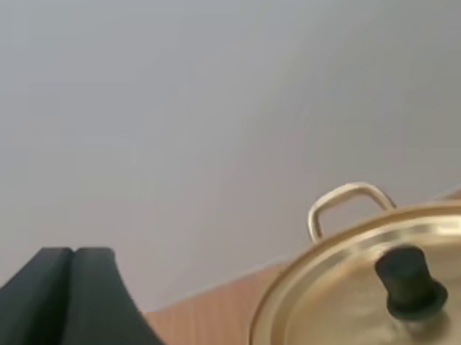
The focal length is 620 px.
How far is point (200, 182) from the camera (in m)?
0.489
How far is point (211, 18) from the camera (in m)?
0.442
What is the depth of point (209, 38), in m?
0.447
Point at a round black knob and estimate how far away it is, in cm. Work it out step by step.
Location: (417, 296)
Opposite edges: (389, 296), (429, 271)
Size in the image = √((429 - 389)² + (296 - 271)²) = 47 px
Physical size ≈ 2.1 cm
Depth = focal length × physical size / size in the image = 620 × 2.1 / 47 = 27.7 cm
